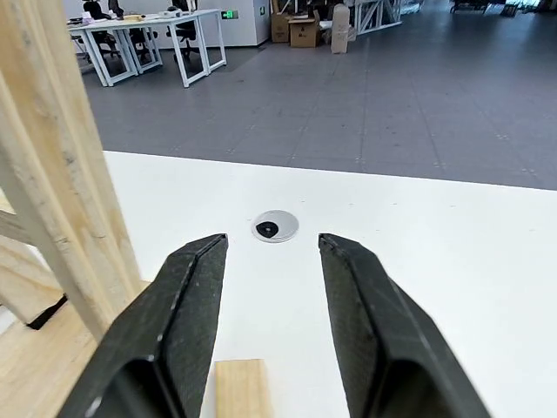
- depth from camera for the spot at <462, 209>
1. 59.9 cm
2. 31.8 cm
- 2.
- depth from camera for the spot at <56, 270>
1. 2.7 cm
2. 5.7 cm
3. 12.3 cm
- 3.
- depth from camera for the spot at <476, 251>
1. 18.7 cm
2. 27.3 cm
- 2.
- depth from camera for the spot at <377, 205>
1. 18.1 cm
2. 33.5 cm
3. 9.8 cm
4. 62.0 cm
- 2.
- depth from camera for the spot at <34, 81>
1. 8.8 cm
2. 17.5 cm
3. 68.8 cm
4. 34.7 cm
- 1.
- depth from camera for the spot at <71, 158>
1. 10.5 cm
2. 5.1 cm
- 1.
